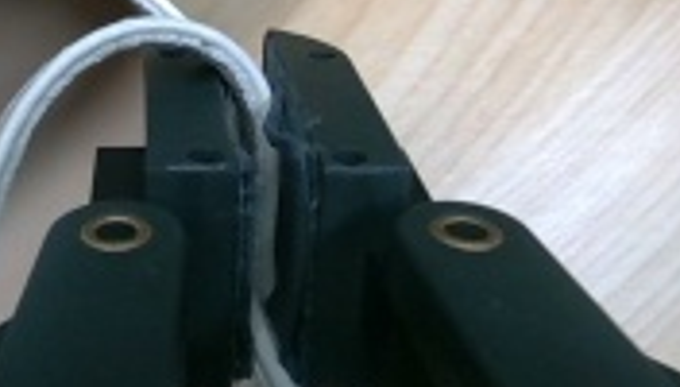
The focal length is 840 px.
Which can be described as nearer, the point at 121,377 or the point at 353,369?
the point at 121,377

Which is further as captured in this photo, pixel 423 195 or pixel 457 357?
pixel 423 195

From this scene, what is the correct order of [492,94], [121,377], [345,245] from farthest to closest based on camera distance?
[492,94], [345,245], [121,377]

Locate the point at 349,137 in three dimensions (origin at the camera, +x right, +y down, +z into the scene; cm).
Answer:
(0.1, -0.6, 9.2)

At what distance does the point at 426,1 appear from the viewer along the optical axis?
0.162m

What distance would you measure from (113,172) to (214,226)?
0.058 feet

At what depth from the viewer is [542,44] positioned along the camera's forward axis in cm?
16.6

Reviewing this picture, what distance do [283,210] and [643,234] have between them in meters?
0.093

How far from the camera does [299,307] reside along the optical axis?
0.092 meters

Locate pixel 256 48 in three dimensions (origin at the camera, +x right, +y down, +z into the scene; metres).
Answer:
(-0.015, -0.027, 0.153)

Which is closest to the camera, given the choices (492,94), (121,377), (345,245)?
(121,377)

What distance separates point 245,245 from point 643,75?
108 millimetres

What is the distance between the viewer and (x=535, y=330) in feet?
0.231

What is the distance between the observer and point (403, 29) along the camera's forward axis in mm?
160

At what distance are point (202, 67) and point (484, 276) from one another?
54 mm

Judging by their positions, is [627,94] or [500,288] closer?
[500,288]

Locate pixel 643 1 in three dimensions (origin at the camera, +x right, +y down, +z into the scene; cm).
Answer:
(5.7, -3.7, 17.2)

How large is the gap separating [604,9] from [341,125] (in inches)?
3.76

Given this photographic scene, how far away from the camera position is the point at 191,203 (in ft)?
0.282

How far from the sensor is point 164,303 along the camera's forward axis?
0.228ft

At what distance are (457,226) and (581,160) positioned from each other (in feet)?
0.285

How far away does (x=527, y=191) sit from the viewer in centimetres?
16.2

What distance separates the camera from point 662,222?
0.548ft
